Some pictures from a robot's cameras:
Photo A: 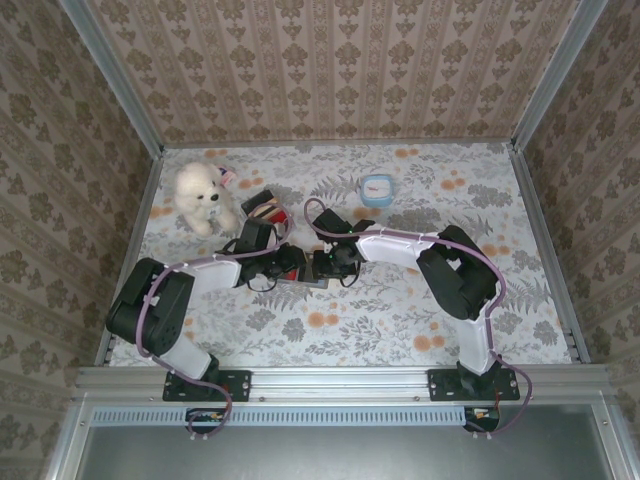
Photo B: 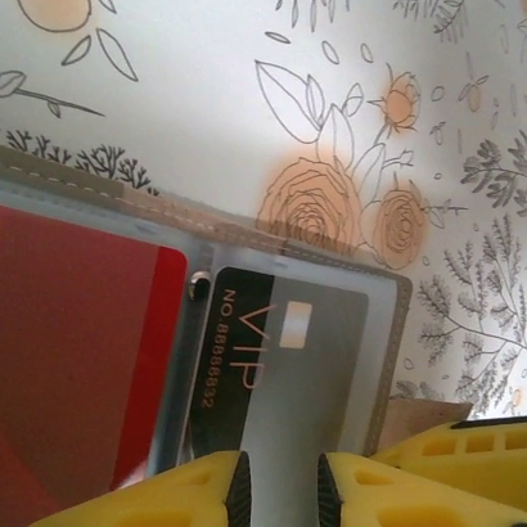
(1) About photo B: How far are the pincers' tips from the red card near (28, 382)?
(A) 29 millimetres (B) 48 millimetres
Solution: B
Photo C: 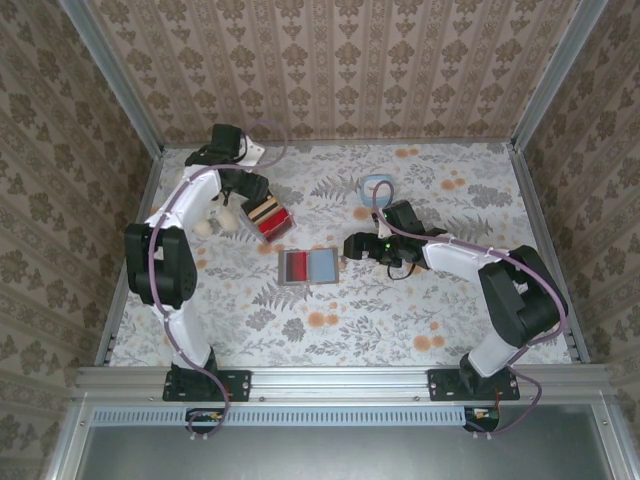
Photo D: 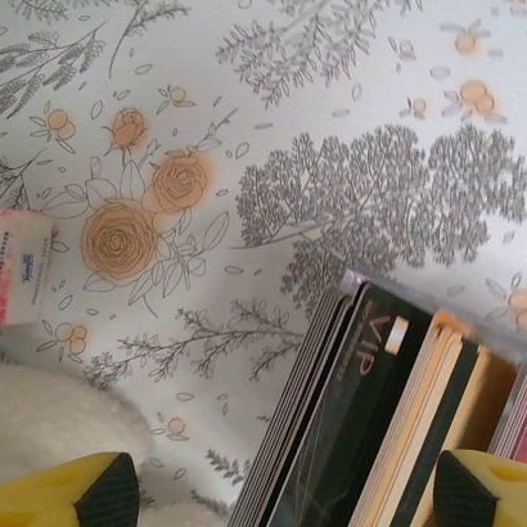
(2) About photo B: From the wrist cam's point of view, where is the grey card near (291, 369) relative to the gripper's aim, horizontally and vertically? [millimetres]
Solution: 2 millimetres right, 3 millimetres up.
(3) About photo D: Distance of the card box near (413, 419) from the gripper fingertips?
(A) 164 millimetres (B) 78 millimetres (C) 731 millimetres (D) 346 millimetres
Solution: B
